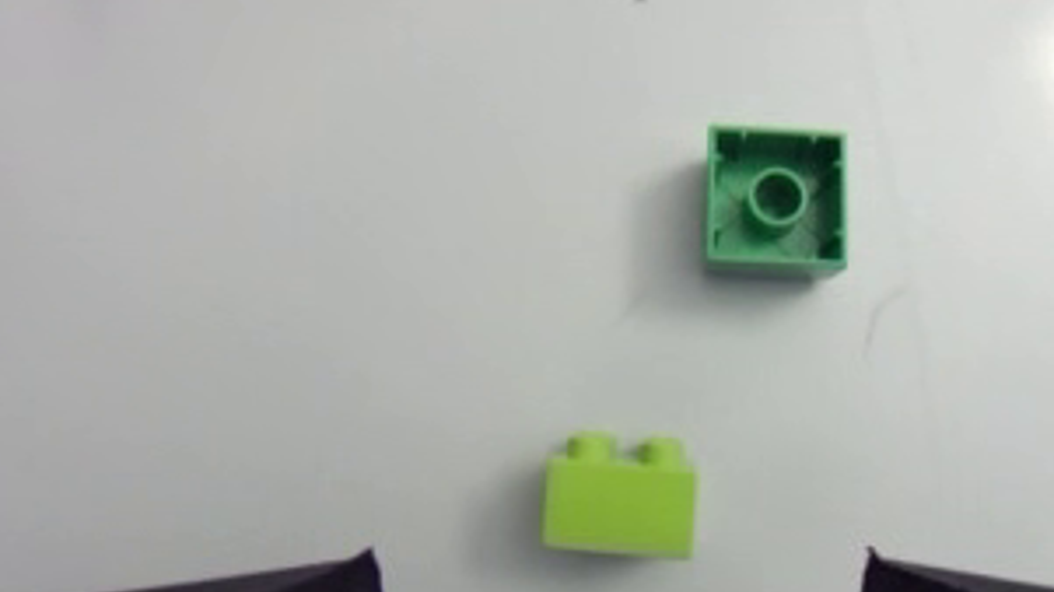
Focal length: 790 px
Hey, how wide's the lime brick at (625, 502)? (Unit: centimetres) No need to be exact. 2
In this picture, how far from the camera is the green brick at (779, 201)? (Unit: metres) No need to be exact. 0.18
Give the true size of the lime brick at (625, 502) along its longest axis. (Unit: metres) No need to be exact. 0.03
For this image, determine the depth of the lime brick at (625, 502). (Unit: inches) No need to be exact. 6
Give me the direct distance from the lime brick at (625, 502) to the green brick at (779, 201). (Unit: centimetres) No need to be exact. 8
